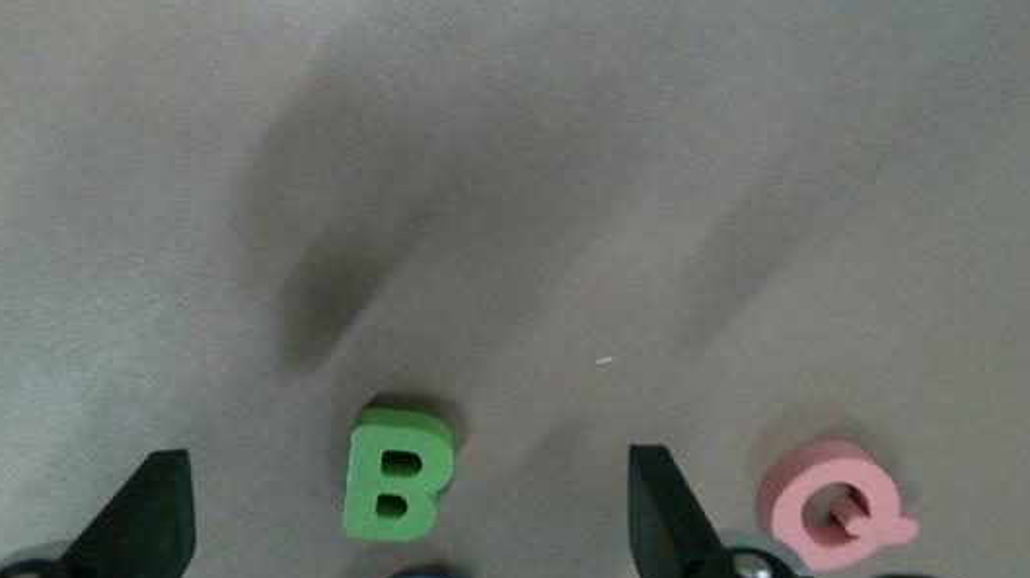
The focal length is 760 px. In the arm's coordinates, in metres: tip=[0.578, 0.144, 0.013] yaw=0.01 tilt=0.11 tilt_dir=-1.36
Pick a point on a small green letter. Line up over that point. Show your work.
Small green letter: at (402, 462)
Going straight down, the gripper lands at: (412, 424)
Error right in the image ≈ -0.003 m
Error up in the image ≈ -0.013 m
Image right, in the arm's axes = (cos(yaw), sin(yaw)) = (cos(0.01), sin(0.01)) = (1.000, 0.010)
Image up, in the arm's axes = (-sin(yaw), cos(yaw)) = (-0.010, 1.000)
Move = error right × image right + error up × image up = -0.003 × (1.000, 0.010) + (-0.013) × (-0.010, 1.000) = (-0.003, -0.013) m
Target = tip + move = (0.578, 0.144) + (-0.003, -0.013) = (0.575, 0.131) m
Length of the move = √((-0.003)² + (-0.013)²) = 0.013 m
Lined up to begin with (within 0.02 m)? 0.013 < 0.02, so yes
